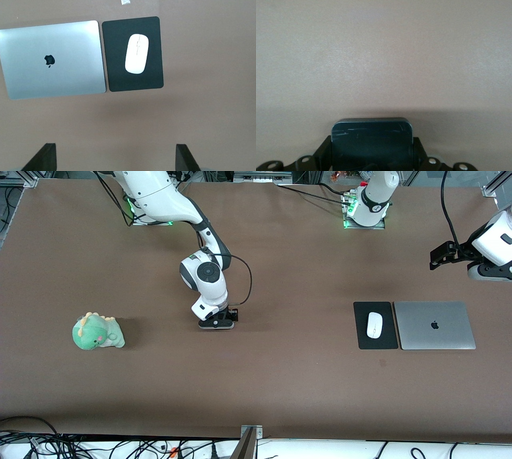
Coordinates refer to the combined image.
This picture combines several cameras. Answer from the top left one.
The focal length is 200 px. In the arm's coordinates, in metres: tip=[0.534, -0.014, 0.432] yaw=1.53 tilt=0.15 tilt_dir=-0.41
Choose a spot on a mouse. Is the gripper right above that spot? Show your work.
Mouse: pixel (136, 53)
Where the gripper would land: (134, 59)
Gap right in the picture ≈ 0.008 m
Gap up in the picture ≈ 0.018 m
Picture right, in the arm's axes = (cos(yaw), sin(yaw)) = (cos(1.53), sin(1.53)) = (0.041, 0.999)
Picture up, in the arm's axes = (-sin(yaw), cos(yaw)) = (-0.999, 0.041)
Move = gap right · picture right + gap up · picture up = 0.008 · (0.041, 0.999) + 0.018 · (-0.999, 0.041) = (-0.018, 0.009) m
Target = tip + move = (0.534, -0.014) + (-0.018, 0.009) = (0.516, -0.005) m
Distance to move = √((-0.018)² + 0.009²) = 0.02012 m
Lined up (within 0.02 m)? 0.02012 ≥ 0.02, so no
